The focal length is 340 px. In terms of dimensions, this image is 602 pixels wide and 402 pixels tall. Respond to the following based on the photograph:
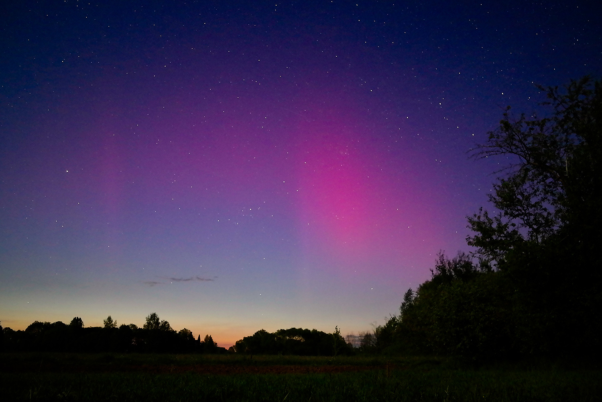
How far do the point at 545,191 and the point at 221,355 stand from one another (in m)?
38.3

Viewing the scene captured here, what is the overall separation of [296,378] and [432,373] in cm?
649

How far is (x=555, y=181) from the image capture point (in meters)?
19.1

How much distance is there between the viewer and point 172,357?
34281mm

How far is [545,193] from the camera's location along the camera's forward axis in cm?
1920

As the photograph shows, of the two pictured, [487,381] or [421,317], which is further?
[421,317]

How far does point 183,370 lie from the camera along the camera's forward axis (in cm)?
2109

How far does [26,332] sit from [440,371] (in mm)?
81031

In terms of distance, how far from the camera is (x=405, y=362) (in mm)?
28234

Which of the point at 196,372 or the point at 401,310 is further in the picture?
the point at 401,310

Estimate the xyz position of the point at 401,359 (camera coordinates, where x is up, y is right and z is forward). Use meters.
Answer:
(-14.69, 9.36, 31.50)

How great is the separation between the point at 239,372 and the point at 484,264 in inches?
635

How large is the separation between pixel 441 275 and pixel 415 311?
49.6 feet

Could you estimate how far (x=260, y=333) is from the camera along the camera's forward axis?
79.9m

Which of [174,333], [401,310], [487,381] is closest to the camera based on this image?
[487,381]

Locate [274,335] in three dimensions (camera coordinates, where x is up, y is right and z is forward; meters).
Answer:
(-30.40, -5.95, 76.88)

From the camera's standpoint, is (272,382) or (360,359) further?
(360,359)

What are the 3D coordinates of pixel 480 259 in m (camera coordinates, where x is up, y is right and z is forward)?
(-3.61, 11.18, 21.14)

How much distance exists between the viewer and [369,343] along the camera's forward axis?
61.2 meters

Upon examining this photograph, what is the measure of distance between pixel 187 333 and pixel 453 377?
77968 millimetres

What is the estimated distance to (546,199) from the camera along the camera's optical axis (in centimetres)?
1902

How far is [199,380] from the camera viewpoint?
9.09 m

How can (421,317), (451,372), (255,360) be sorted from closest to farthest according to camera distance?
(451,372) < (255,360) < (421,317)
